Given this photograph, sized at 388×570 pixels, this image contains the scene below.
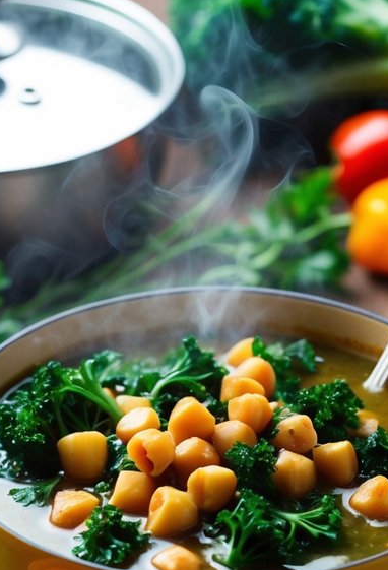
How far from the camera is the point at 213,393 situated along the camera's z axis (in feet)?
6.38

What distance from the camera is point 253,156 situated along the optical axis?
3.24 meters

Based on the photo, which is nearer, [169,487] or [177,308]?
[169,487]

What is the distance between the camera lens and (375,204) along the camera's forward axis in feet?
9.47

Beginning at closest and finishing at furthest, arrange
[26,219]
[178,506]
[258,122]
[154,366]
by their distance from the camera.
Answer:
1. [178,506]
2. [154,366]
3. [26,219]
4. [258,122]

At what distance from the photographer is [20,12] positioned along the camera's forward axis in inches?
122

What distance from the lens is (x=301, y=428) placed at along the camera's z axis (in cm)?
177

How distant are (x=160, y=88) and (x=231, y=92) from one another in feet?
0.84

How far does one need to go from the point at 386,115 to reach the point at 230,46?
14.7 inches

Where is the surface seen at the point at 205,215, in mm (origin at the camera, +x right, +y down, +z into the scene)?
(24, -144, 3026)

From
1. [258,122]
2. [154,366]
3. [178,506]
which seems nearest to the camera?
[178,506]

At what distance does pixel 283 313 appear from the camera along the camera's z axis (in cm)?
210

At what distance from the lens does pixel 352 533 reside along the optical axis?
67.1 inches

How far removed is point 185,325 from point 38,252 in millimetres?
701

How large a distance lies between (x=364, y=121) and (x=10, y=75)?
2.51ft

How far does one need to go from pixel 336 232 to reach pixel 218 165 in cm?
36

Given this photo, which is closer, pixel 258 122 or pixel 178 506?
pixel 178 506

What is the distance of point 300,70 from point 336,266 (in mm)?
589

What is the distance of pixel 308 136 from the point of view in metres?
3.25

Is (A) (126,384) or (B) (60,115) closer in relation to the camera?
(A) (126,384)

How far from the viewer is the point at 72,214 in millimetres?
2722

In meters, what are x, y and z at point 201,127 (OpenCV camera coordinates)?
(0.02, -0.36, 3.28)

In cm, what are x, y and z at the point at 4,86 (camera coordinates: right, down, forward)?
(-37, -39, 285)
